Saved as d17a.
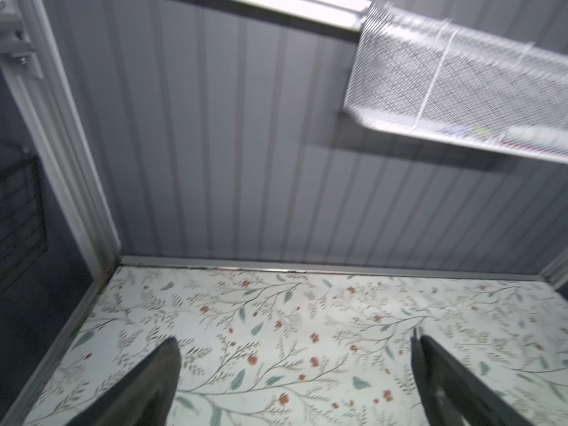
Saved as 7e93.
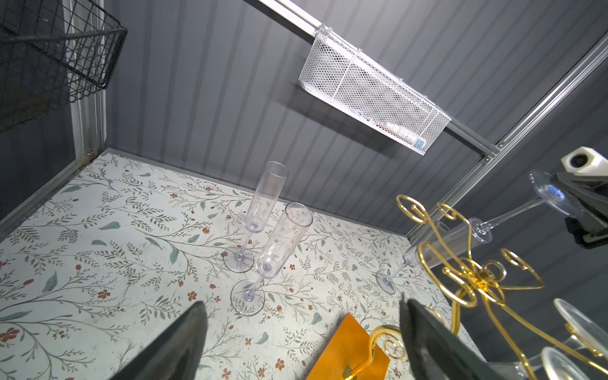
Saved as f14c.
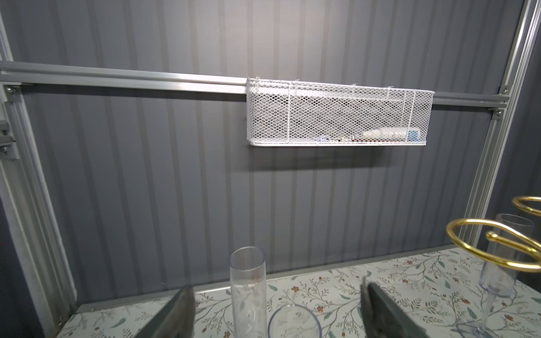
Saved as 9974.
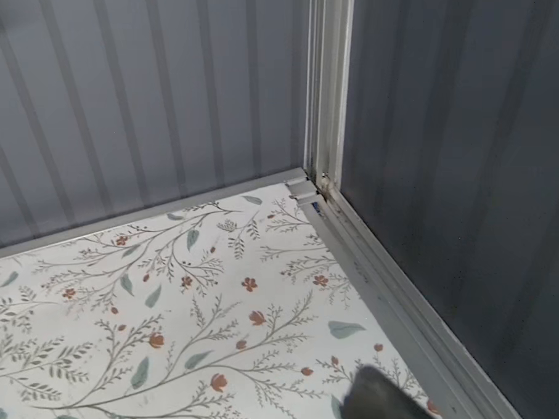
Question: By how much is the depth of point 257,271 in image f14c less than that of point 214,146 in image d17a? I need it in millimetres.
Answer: 179 mm.

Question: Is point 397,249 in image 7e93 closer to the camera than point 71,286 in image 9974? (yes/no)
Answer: No.

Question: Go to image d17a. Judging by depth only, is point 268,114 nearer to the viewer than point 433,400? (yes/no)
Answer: No.

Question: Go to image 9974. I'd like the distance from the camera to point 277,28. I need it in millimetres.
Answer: 503 mm.

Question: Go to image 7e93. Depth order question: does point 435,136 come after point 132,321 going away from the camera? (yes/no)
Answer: Yes.

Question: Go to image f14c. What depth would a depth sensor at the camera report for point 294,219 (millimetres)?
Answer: 583 mm.

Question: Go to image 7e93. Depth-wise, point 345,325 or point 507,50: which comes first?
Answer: Point 345,325.

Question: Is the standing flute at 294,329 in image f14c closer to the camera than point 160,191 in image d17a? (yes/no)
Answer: Yes.

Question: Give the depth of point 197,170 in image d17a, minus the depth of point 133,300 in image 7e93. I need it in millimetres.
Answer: 102 mm.

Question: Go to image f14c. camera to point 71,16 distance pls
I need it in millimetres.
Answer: 397 mm.

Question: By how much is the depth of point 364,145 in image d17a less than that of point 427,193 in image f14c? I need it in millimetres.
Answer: 219 mm.

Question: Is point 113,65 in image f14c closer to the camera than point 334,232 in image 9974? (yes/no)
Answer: Yes.

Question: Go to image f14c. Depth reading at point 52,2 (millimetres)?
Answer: 388 mm.

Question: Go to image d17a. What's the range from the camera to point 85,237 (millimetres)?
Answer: 475 mm.

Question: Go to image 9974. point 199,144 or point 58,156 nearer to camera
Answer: Point 58,156.

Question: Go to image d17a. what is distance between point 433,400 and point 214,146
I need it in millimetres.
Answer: 425 mm.

